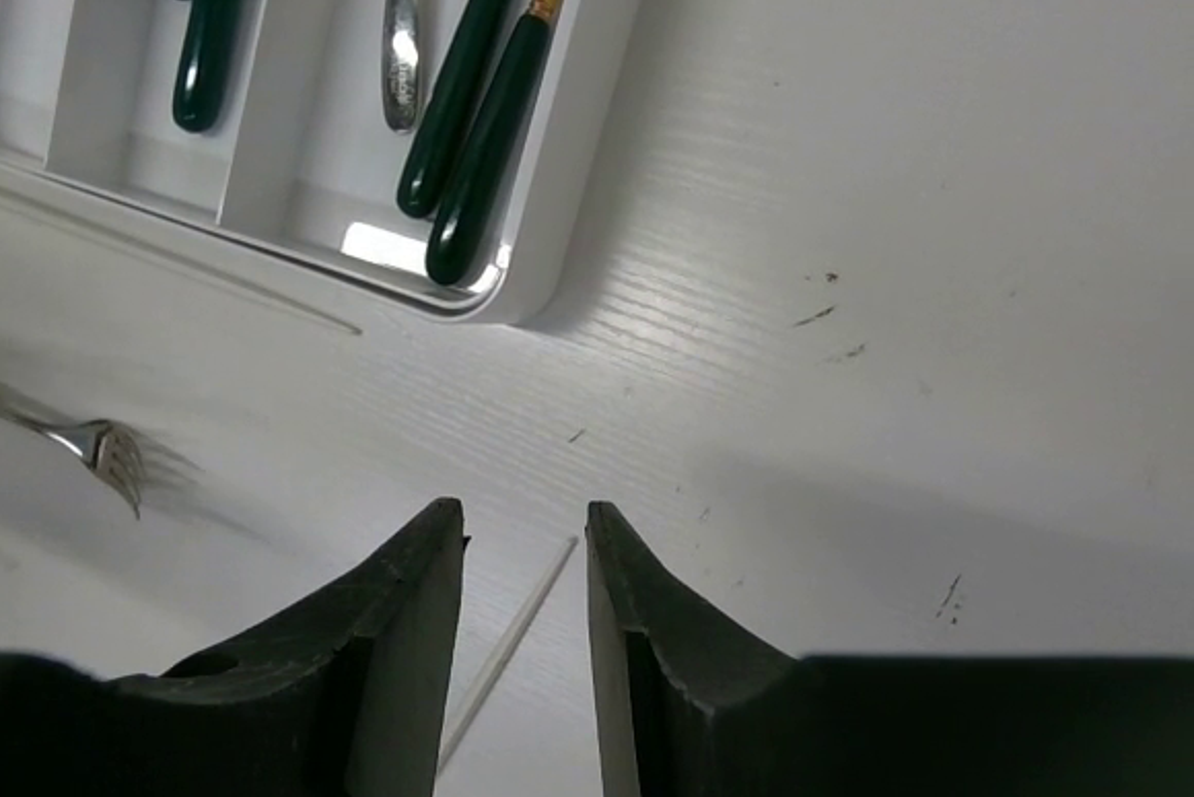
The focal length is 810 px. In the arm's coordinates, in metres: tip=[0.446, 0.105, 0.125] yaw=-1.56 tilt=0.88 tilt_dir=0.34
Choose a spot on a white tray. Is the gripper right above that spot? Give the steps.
White tray: at (33, 38)
Where the gripper would land: (664, 460)
Gap right in the image: about -0.255 m
Gap up in the image: about 0.162 m
Image right, in the arm's axes = (cos(yaw), sin(yaw)) = (cos(-1.56), sin(-1.56)) = (0.011, -1.000)
Image up, in the arm's axes = (-sin(yaw), cos(yaw)) = (1.000, 0.011)
Move = gap right * image right + gap up * image up = -0.255 * (0.011, -1.000) + 0.162 * (1.000, 0.011) = (0.159, 0.257) m
New position = tip + move = (0.446, 0.105) + (0.159, 0.257) = (0.605, 0.362) m
Length of the move = sqrt(0.159^2 + 0.257^2) = 0.302 m
Lined up (within 0.02 m)? 0.302 >= 0.02, so no
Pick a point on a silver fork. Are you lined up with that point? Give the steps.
Silver fork: at (108, 449)
Where the gripper would land: (664, 460)
Gap right in the image: about -0.234 m
Gap up in the image: about -0.004 m
Image right, in the arm's axes = (cos(yaw), sin(yaw)) = (cos(-1.56), sin(-1.56)) = (0.011, -1.000)
Image up, in the arm's axes = (-sin(yaw), cos(yaw)) = (1.000, 0.011)
Move = gap right * image right + gap up * image up = -0.234 * (0.011, -1.000) + (-0.004) * (1.000, 0.011) = (-0.007, 0.234) m
New position = tip + move = (0.446, 0.105) + (-0.007, 0.234) = (0.439, 0.339) m
Length of the move = sqrt((-0.007)^2 + 0.234^2) = 0.234 m
Lined up (within 0.02 m)? 0.234 >= 0.02, so no
